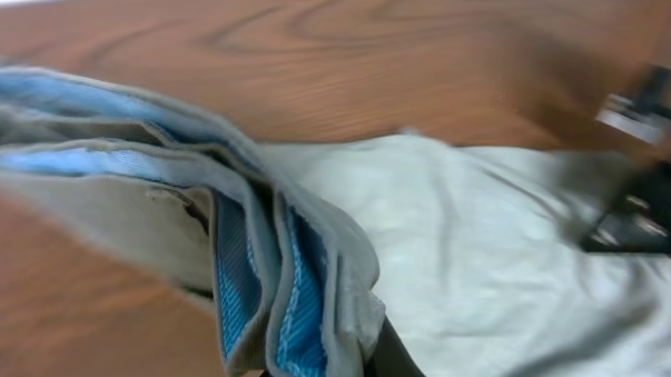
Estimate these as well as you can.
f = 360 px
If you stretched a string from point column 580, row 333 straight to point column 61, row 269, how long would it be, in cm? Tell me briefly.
I'd say 40.9 centimetres.

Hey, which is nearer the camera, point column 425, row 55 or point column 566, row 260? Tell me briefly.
Point column 566, row 260 is closer to the camera.

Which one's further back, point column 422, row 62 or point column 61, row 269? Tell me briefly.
I think point column 422, row 62.

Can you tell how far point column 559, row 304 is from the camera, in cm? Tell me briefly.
30.2 centimetres from the camera.

